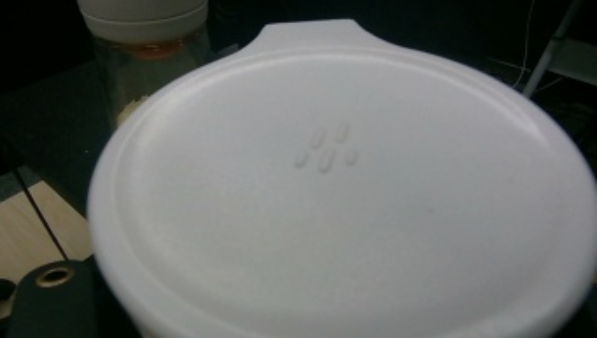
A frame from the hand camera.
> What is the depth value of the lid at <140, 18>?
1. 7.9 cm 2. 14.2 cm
2
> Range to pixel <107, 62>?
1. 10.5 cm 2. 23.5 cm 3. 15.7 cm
3
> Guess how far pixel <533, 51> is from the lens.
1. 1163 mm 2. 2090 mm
2
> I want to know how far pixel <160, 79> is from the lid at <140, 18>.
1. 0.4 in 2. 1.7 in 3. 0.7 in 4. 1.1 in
4
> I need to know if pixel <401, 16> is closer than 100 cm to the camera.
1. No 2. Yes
1
